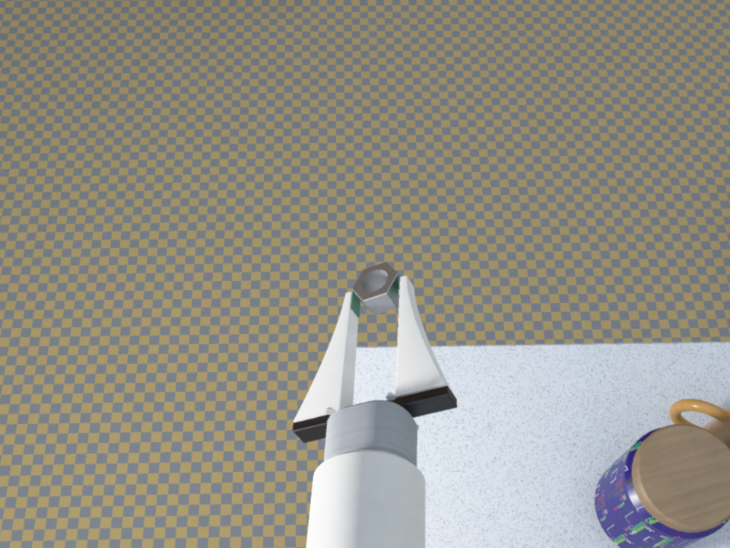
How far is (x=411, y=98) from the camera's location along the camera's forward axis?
1842 mm

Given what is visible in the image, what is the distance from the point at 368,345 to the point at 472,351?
793mm

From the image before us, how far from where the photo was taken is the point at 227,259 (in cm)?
167.8

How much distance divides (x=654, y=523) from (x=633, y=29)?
1497mm

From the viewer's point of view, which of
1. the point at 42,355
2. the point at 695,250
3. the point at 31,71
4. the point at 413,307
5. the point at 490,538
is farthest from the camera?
the point at 31,71

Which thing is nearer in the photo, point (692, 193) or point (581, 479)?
point (581, 479)

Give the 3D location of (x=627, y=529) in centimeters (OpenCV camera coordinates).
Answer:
(20.4, 19.8, 70.1)

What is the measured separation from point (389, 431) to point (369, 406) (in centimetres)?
1.7

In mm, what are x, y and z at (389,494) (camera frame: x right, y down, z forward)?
(11, 99, 407)

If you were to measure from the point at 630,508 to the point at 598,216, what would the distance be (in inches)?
44.11

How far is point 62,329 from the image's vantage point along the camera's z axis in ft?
5.29

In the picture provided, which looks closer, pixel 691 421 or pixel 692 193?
pixel 691 421

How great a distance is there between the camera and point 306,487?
4.910 ft

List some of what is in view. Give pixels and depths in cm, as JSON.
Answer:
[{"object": "jar", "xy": [666, 489], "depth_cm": 65.1}]

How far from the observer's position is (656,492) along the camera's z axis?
0.65 meters

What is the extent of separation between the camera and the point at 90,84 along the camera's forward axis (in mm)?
1846

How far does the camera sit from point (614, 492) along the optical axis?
0.70m

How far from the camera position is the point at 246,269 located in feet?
5.48
